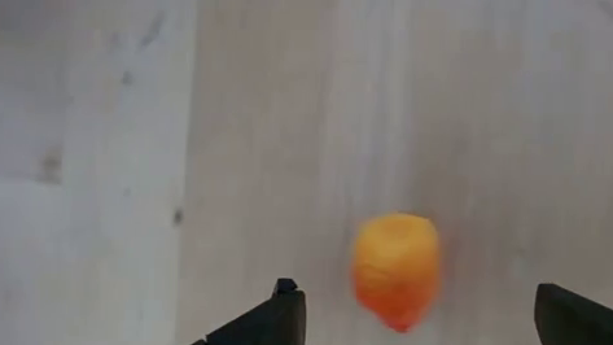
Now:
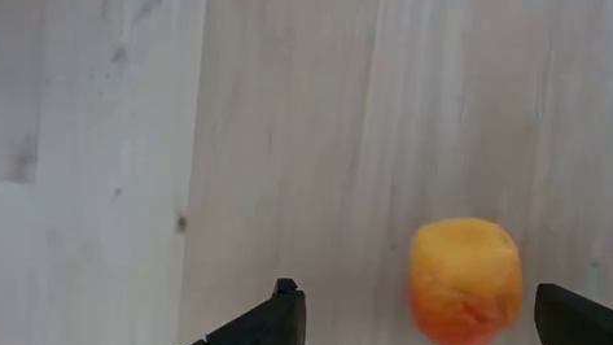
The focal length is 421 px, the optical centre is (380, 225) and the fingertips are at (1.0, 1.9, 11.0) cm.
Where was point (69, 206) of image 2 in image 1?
[87, 203]
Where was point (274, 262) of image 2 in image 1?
[253, 251]
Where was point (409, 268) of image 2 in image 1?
[355, 254]
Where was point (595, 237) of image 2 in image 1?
[518, 228]
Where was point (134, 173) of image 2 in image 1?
[138, 175]
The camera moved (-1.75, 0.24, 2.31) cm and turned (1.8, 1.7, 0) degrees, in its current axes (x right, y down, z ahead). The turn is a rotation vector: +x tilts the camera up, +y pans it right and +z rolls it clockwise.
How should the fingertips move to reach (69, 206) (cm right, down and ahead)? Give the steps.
Match in image 1: (87, 203)
Lens distortion: small
Without the rotation = (87, 203) rotated by (-1.8, -1.7, 0) degrees = (68, 216)
Parallax in y = 216 − 206 = 10 px
Pixels from centre = 216 − 225 = -9 px
Depth = (focal length × move down − pixels from centre × move ahead) ÷ parallax = (421 × 0.24 − (-9) × 2.31) ÷ 10 = (101.04 − (-20.79)) ÷ 10 = 121.83 ÷ 10 = 12.2 cm
Right of the camera = (x − centre x) × depth ÷ focal length = (69 − 380) × 12.2 ÷ 421 = -9.0 cm
Down from the camera = (y − centre y) × depth ÷ focal length = (206 − 225) × 12.2 ÷ 421 = -0.6 cm
Offset = (right, down, depth) − fingertips = (-9.0, -0.6, 12.2) − (1.0, 1.9, 11.0) = (-10.0, -2.5, 1.2) cm
Would the fingertips close on that exact spot? no
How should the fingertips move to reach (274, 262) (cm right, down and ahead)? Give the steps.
Match in image 1: (253, 251)
Lens distortion: small
Without the rotation = (253, 251) rotated by (-1.8, -1.7, 0) degrees = (239, 265)
Parallax in x = 239 − 274 = -35 px
Pixels from centre = 239 − 380 = -141 px
Depth = (focal length × move right − pixels from centre × move ahead) ÷ parallax = (421 × (-1.75) − (-141) × 2.31) ÷ (-35) = (-736.75 − (-325.71)) ÷ (-35) = -411.04 ÷ (-35) = 11.7 cm
Right of the camera = (x − centre x) × depth ÷ focal length = (274 − 380) × 11.7 ÷ 421 = -2.9 cm
Down from the camera = (y − centre y) × depth ÷ focal length = (262 − 225) × 11.7 ÷ 421 = 1.0 cm
Offset = (right, down, depth) − fingertips = (-2.9, 1.0, 11.7) − (1.0, 1.9, 11.0) = (-3.9, -0.9, 0.7) cm
Would the fingertips close on that exact spot? maybe
